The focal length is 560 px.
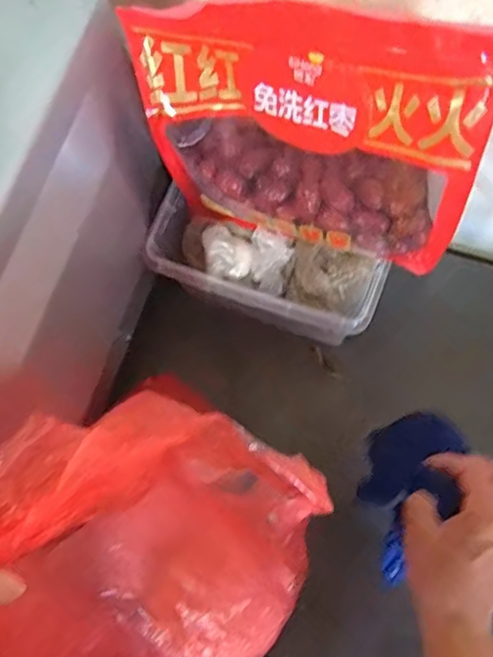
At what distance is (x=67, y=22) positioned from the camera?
1.108ft

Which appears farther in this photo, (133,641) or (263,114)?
(133,641)

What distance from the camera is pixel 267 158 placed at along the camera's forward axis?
1.391ft

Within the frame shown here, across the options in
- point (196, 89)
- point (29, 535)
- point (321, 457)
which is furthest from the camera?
point (321, 457)

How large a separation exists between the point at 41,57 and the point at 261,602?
40.3 centimetres

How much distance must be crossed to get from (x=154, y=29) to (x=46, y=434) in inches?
9.85

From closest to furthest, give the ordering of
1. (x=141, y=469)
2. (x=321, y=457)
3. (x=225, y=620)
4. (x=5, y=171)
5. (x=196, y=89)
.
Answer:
(x=141, y=469)
(x=5, y=171)
(x=196, y=89)
(x=225, y=620)
(x=321, y=457)

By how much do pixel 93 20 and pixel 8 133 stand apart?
0.09 m

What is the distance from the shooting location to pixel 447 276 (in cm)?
57.0

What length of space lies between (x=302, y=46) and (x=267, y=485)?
0.822 ft

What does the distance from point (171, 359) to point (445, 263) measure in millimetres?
297

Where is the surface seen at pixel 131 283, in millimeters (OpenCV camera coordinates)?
(-98, -38, 490)

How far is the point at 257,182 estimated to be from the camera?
17.00 inches

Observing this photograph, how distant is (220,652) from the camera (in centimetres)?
42.8

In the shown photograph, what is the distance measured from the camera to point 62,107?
333mm

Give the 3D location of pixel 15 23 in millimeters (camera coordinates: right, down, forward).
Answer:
(-132, -175, 340)

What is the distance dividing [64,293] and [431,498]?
312 millimetres

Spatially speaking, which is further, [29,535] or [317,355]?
[317,355]

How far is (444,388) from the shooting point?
543 mm

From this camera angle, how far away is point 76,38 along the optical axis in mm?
337

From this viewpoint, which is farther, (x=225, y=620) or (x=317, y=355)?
(x=317, y=355)

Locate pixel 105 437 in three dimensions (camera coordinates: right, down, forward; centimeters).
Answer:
(-6.2, 4.9, 24.7)

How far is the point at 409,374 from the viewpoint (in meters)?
0.55
